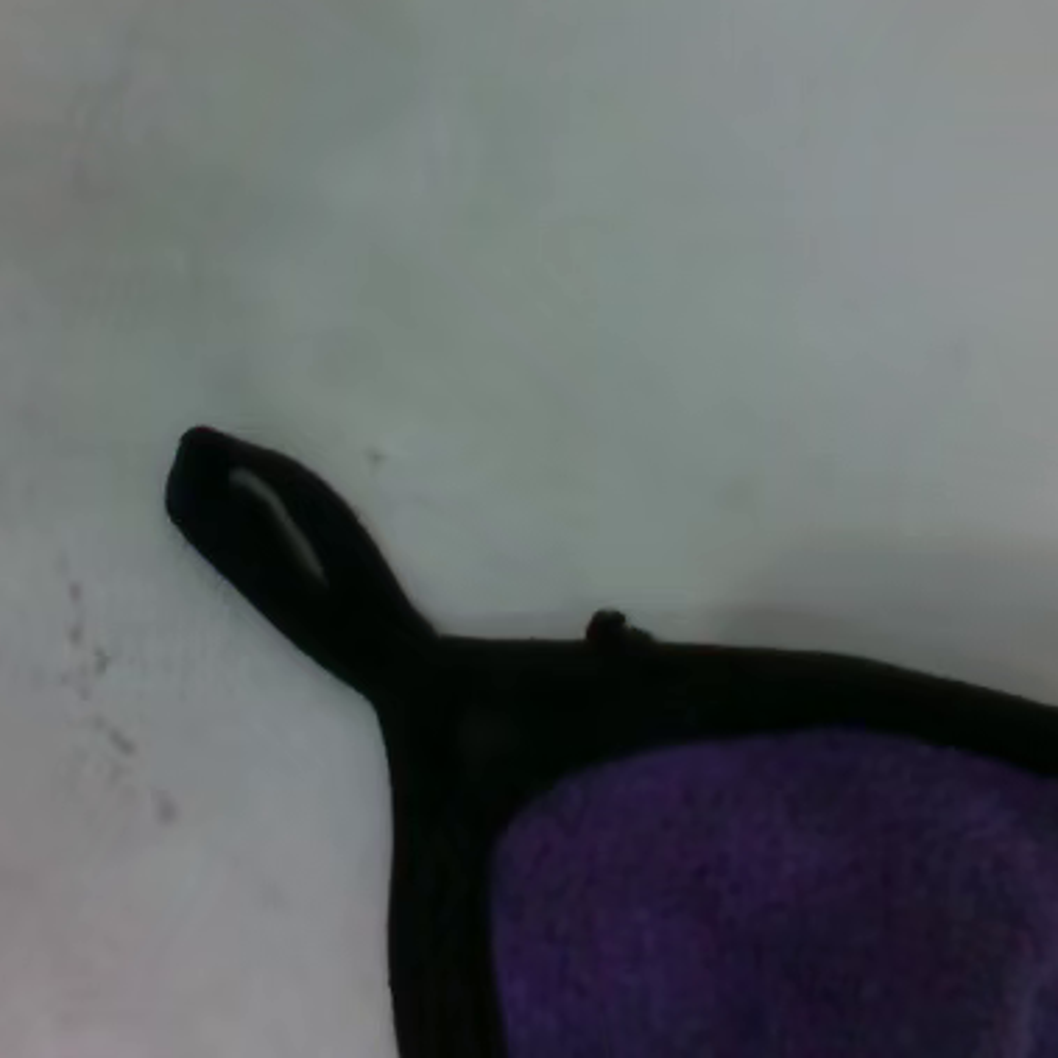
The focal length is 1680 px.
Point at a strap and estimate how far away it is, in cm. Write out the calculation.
Position in the image: (247, 506)
Edges: (183, 438), (418, 673)
Span in the image = √((418 - 183)² + (673 - 438)²) = 332 px
Physical span ≈ 4.8 cm
Depth = focal length · physical span / span in the image = 1680 · 4.8 / 332 = 24.3 cm
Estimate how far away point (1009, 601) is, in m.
0.251
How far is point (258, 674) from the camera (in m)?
0.237
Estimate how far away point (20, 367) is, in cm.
24.5
